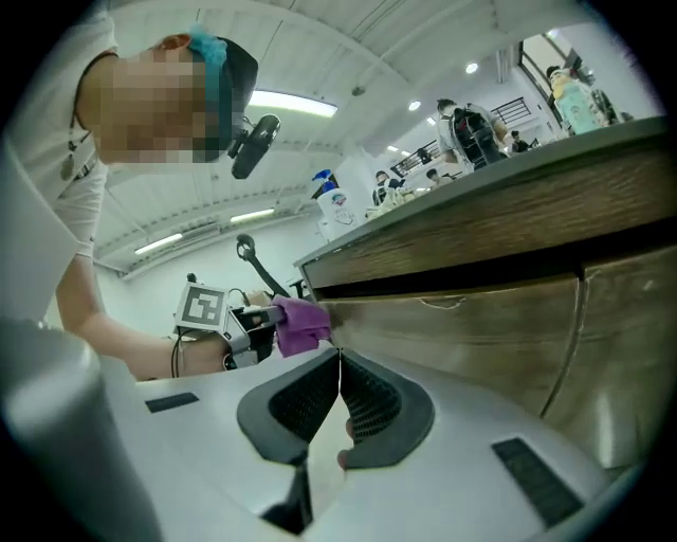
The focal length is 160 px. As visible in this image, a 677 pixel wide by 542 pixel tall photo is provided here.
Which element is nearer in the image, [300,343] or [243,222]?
[300,343]

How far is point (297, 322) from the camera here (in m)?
0.27

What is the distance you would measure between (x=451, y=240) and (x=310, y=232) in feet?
18.17

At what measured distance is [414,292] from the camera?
0.553ft

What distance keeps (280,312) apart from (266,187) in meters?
4.05

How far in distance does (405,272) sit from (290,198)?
180.83 inches

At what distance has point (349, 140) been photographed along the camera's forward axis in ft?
8.87

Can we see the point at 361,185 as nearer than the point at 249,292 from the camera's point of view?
Yes

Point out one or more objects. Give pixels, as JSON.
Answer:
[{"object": "cabinet doors", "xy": [497, 329]}]

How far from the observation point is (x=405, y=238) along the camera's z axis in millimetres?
146

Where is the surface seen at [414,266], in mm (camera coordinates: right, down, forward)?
(73, -3, 149)

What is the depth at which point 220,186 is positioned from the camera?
248.7 centimetres

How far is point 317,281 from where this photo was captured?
11.59 inches

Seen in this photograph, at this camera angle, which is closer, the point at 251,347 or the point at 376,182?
the point at 251,347

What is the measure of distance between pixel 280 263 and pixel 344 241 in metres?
4.88

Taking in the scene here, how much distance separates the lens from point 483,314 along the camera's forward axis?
0.373ft

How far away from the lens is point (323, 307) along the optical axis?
31.7cm

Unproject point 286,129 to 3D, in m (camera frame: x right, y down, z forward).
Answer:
(-0.839, -2.195, 1.967)
